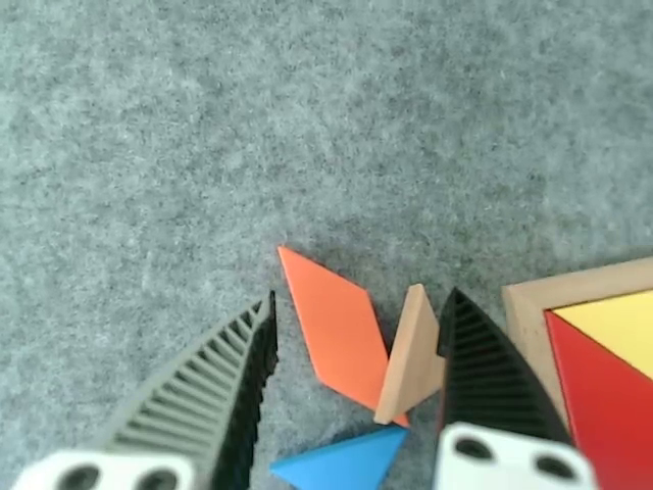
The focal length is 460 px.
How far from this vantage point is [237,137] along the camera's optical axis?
172 millimetres

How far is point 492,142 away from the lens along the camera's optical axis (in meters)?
0.17

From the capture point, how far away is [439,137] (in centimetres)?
17.4

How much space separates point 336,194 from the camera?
0.17m

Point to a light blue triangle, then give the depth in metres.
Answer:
(342, 458), 0.152 metres

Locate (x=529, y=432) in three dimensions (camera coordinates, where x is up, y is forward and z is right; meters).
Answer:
(-0.032, 0.080, 0.036)

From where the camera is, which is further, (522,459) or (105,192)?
(105,192)

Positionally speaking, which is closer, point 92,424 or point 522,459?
point 522,459

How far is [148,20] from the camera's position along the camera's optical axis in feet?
0.57

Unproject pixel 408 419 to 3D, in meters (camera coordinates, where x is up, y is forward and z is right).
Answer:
(-0.060, 0.162, 0.030)

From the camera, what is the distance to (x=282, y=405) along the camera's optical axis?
0.530ft

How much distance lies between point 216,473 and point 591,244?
156 mm

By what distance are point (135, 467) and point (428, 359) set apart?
11.0 centimetres

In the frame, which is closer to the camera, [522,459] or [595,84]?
[522,459]

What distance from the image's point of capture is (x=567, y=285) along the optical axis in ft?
0.53

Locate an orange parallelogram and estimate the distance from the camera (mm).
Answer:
(338, 332), 156 mm

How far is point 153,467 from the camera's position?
69mm

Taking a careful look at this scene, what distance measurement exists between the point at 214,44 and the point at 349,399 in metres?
0.14

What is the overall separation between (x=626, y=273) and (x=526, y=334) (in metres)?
0.04
